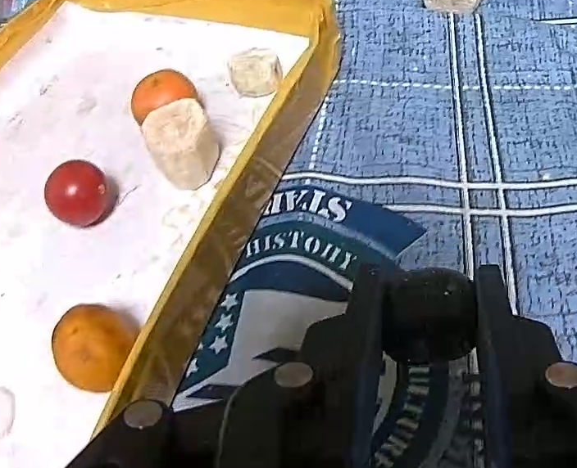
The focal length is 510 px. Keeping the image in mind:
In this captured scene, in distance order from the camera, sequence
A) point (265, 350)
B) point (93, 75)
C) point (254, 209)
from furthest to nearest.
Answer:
1. point (93, 75)
2. point (254, 209)
3. point (265, 350)

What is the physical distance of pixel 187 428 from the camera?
3.10 inches

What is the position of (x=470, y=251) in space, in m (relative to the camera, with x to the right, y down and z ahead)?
(0.071, 0.008, 0.190)

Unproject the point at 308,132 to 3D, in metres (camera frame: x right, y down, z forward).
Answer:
(0.009, -0.049, 0.244)

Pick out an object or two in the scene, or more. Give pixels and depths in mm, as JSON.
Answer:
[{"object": "small dark fruit", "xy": [430, 313], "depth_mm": 105}]

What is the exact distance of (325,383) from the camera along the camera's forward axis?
0.082 metres

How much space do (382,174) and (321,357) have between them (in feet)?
0.473

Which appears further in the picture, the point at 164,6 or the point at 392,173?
the point at 164,6

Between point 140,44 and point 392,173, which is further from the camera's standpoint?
point 140,44

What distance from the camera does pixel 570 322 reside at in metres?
0.162

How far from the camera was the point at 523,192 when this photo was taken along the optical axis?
0.201 metres

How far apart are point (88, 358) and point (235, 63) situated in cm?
17.0

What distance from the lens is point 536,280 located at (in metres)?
0.177

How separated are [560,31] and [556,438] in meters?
0.273

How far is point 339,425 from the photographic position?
0.073m

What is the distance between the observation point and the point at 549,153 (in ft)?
0.683

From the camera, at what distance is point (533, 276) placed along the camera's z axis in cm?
17.8

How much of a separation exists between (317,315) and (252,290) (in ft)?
0.091
